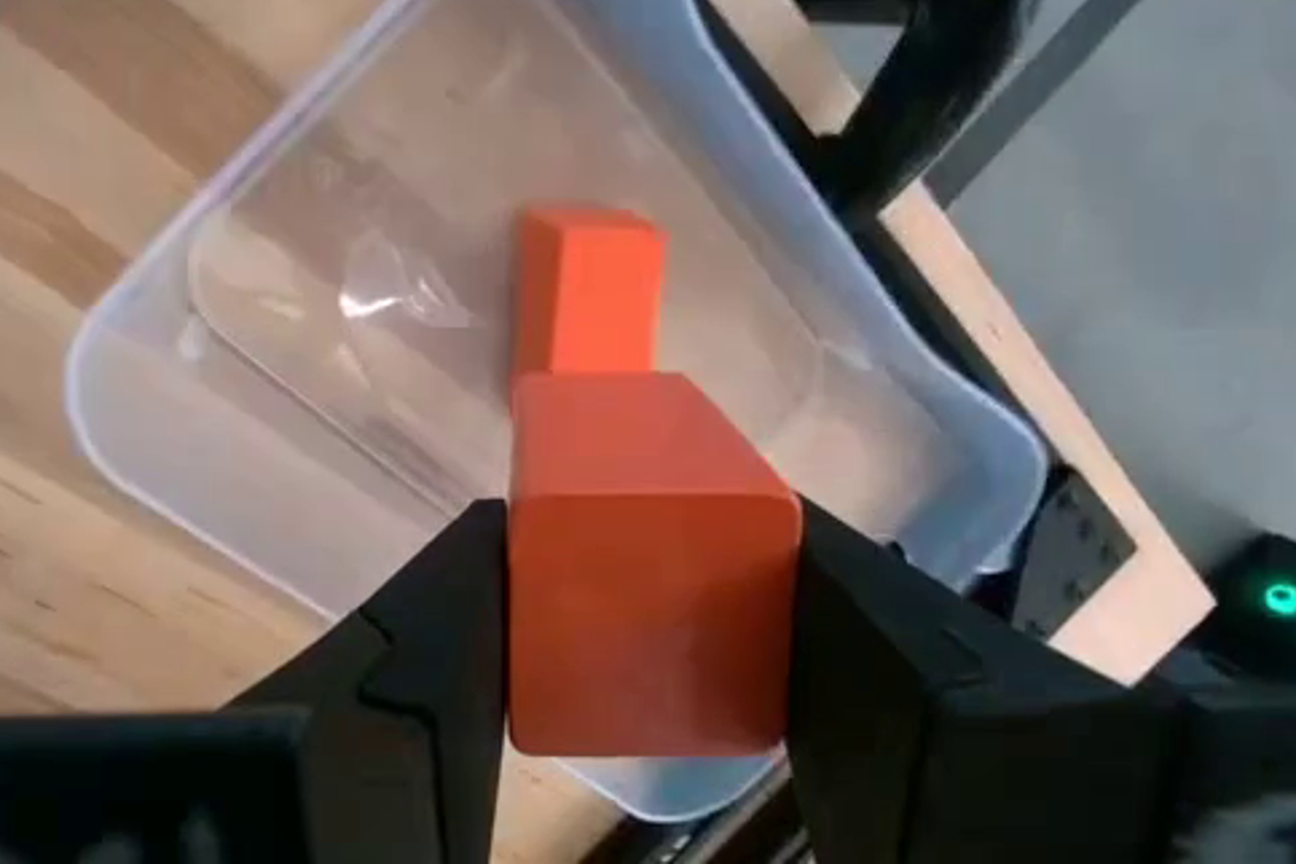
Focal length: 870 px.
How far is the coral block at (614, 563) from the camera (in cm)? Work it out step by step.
Physical size ≈ 2.8 cm
Edge pixels: (511, 563), (795, 563)
Apparent size = 795 − 511 = 284 px
Depth = focal length × physical size / apparent size = 870 × 2.8 / 284 = 8.6 cm
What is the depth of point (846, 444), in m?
0.306
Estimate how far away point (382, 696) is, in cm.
6.1
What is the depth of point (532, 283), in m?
0.232
